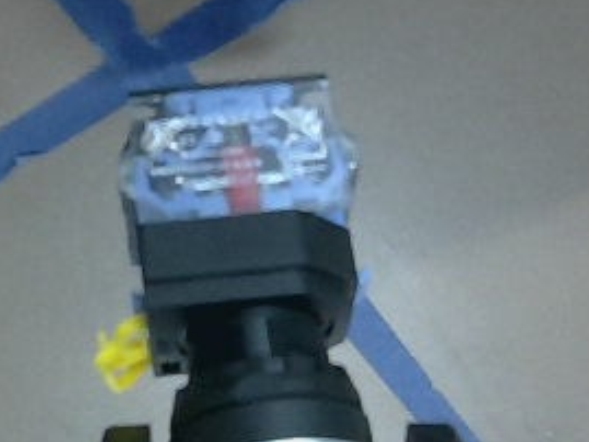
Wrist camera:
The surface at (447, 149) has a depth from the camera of 21.8 cm.
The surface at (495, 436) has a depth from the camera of 29.1 cm.
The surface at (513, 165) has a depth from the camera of 22.5 cm.
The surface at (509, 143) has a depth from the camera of 22.1 cm.
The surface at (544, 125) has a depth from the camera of 22.0 cm.
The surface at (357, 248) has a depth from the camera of 23.3 cm.
